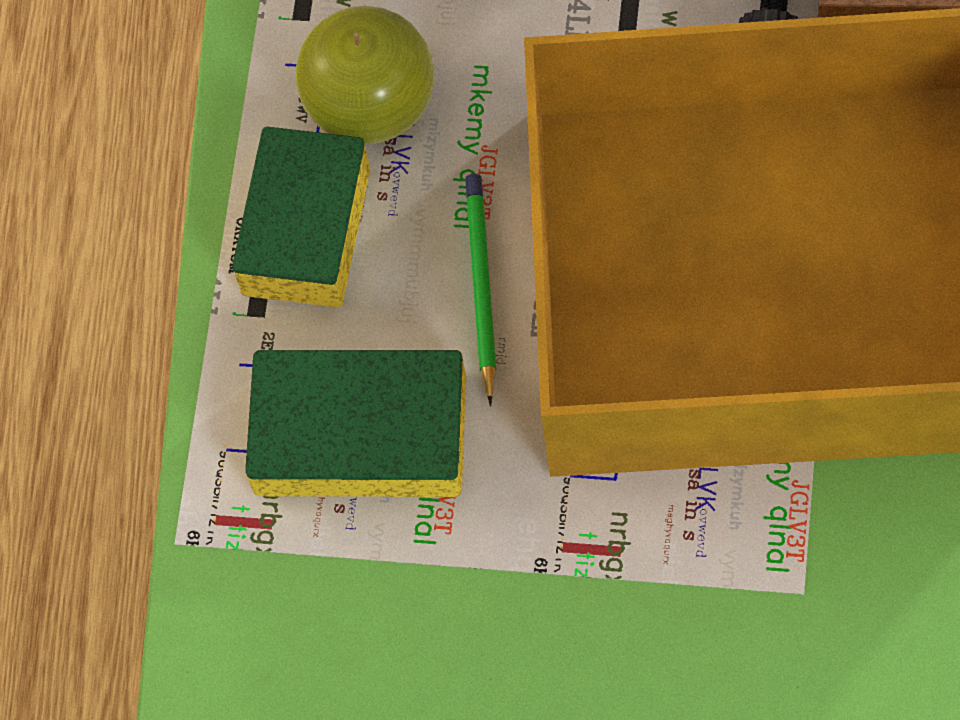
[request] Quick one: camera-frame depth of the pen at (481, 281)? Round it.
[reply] 1.8 meters
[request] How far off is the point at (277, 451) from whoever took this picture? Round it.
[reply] 1.8 meters
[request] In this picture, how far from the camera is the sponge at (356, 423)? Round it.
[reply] 1.8 meters
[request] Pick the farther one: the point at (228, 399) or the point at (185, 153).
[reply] the point at (185, 153)
